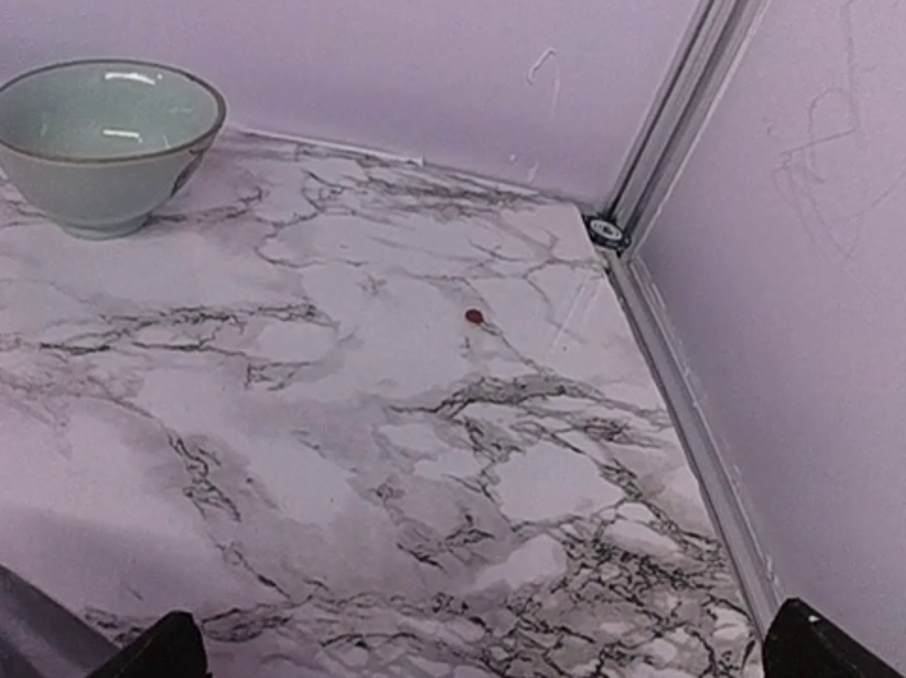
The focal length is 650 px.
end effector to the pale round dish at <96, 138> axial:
238 mm
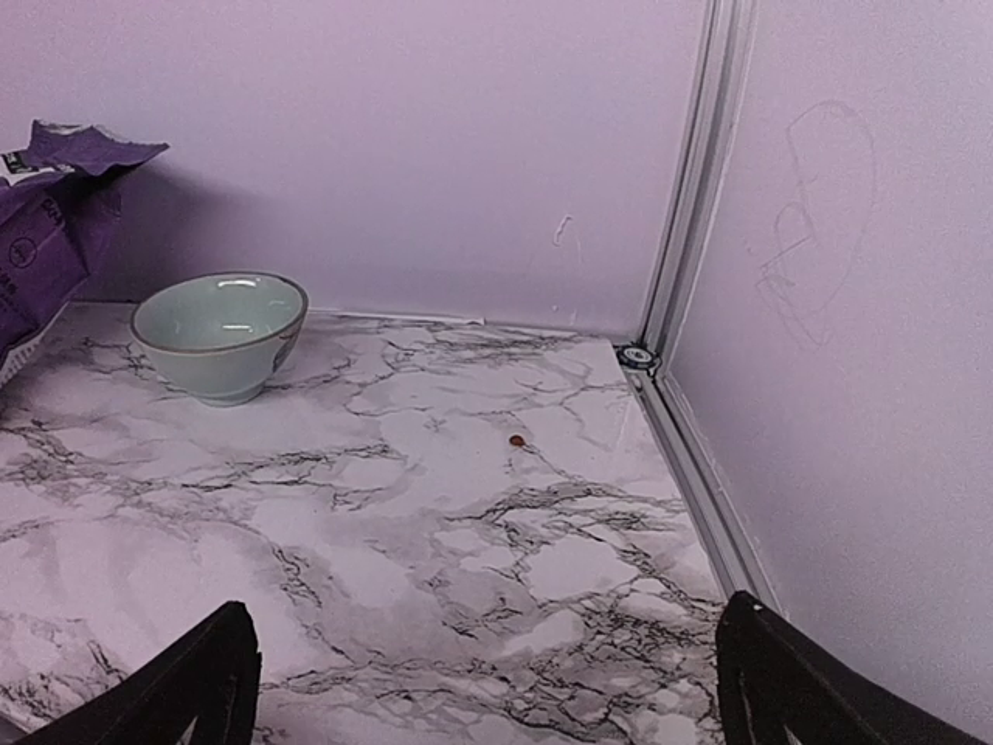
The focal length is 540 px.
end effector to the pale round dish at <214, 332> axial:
265 mm
